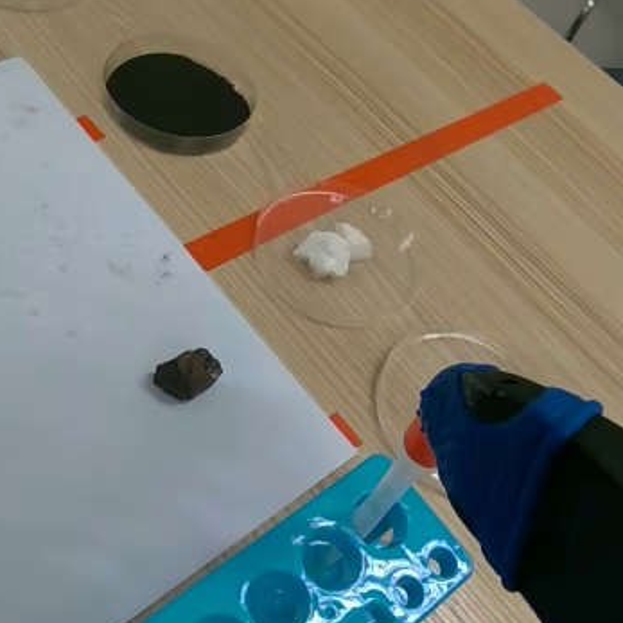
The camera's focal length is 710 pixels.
### Check the length of the dark brown mineral at (191, 372). Measure in centimetres. Format: JSON
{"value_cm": 2.8}

### 3 centimetres of clearance, enough for the dark brown mineral at (191, 372)? Format: JSON
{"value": true}

### distance camera the dark brown mineral at (191, 372)
Measure in centimetres. Format: JSON
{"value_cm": 30.3}

